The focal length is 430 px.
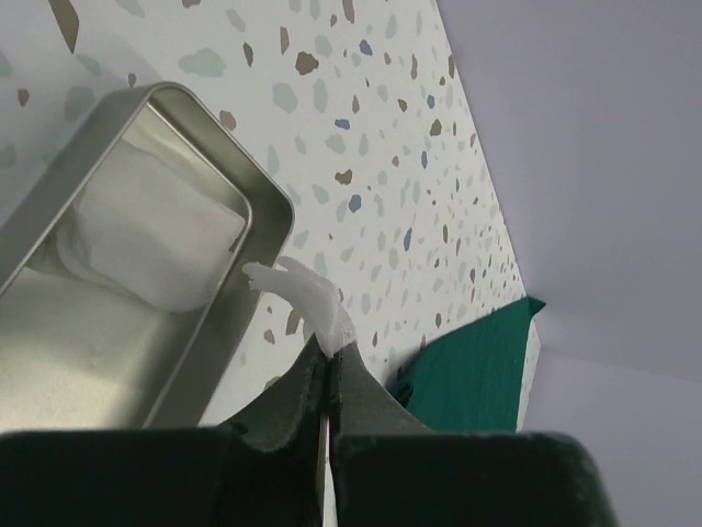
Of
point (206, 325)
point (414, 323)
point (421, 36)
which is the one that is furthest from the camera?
point (414, 323)

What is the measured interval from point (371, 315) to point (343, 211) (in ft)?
0.299

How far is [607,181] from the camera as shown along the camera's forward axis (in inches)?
18.96

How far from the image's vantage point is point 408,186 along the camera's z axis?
35.9cm

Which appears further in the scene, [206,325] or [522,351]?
[522,351]

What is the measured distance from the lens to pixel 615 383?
963mm

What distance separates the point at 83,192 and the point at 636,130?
1.503 ft

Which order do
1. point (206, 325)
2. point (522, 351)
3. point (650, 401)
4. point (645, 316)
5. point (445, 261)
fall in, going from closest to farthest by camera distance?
point (206, 325) < point (445, 261) < point (645, 316) < point (522, 351) < point (650, 401)

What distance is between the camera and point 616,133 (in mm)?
418

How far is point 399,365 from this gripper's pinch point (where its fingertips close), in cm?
25.4

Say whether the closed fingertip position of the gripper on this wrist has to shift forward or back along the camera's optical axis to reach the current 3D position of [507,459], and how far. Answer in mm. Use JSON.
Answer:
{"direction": "back", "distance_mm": 116}

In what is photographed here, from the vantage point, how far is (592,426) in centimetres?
94.2

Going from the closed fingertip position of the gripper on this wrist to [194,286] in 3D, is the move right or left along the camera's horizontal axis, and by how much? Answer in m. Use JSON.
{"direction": "left", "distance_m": 0.067}

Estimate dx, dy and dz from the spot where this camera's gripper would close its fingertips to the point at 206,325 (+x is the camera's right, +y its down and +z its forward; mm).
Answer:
(-63, 3, 54)

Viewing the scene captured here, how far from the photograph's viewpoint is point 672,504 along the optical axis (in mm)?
823

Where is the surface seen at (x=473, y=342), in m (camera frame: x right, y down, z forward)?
(0.150, 0.097, 0.555)

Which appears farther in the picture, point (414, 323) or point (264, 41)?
point (414, 323)

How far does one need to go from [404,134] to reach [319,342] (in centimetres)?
25.5

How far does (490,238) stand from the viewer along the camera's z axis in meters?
0.574

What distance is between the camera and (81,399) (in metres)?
0.161

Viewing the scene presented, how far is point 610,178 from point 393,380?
1.098 ft

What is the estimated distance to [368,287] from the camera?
32.5 centimetres

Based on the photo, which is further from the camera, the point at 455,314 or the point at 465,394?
the point at 465,394

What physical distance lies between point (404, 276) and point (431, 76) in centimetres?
17.6

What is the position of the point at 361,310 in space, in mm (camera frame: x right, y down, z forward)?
(2, 32, 321)

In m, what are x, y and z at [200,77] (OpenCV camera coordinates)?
(-0.069, -0.083, 0.185)

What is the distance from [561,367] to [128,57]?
43.06 inches
